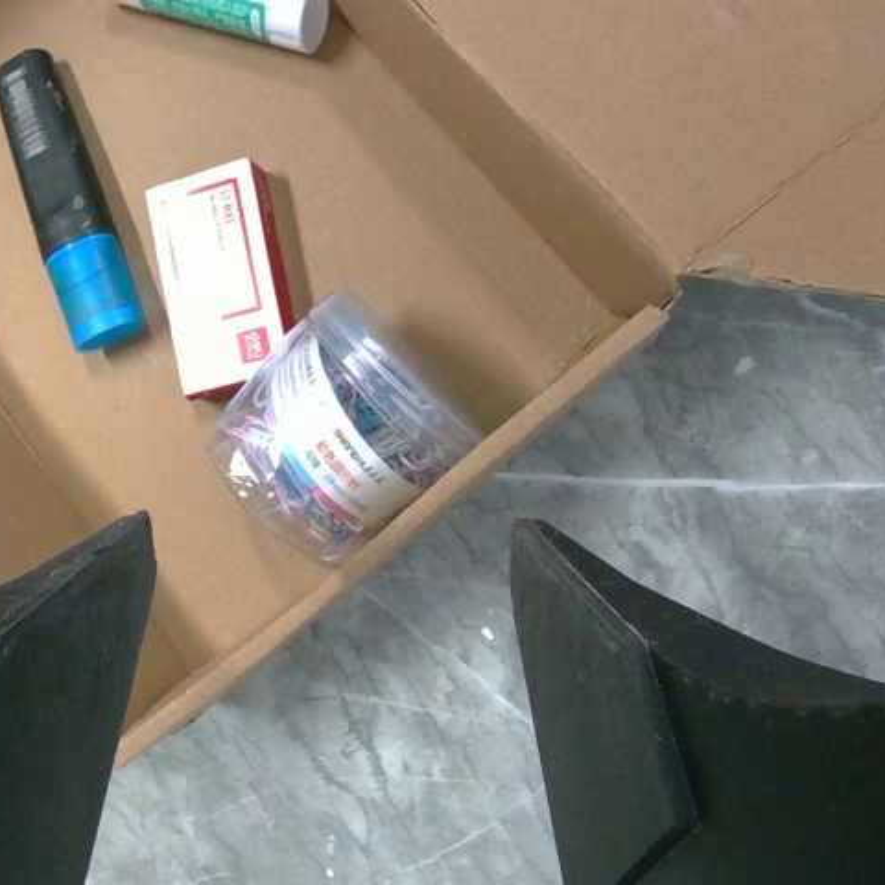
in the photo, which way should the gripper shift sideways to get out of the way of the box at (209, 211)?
right

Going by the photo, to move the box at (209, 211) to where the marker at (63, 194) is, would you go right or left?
left

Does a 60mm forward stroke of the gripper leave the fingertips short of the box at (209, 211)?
yes

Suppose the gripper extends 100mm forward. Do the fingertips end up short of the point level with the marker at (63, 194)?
yes

